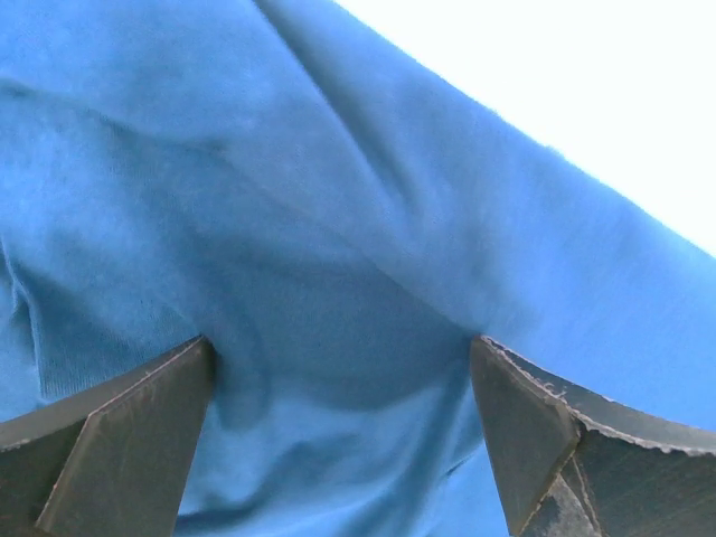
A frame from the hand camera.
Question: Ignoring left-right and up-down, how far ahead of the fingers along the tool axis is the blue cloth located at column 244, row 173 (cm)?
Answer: 2.3 centimetres

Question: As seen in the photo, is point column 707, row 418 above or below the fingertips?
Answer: below

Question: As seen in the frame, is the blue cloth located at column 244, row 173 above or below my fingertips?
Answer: above

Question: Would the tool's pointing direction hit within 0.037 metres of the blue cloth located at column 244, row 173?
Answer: no

